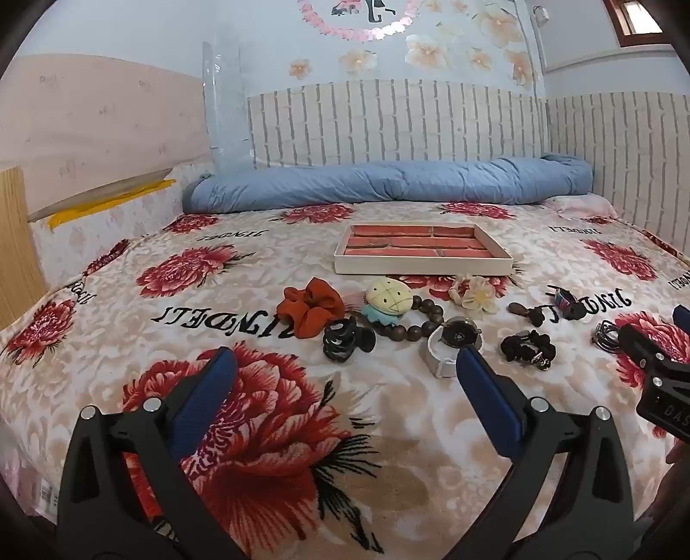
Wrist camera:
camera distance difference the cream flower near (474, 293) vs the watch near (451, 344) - 0.054 metres
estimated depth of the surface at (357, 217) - 0.837 metres
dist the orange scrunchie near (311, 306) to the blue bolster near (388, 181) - 0.807 metres
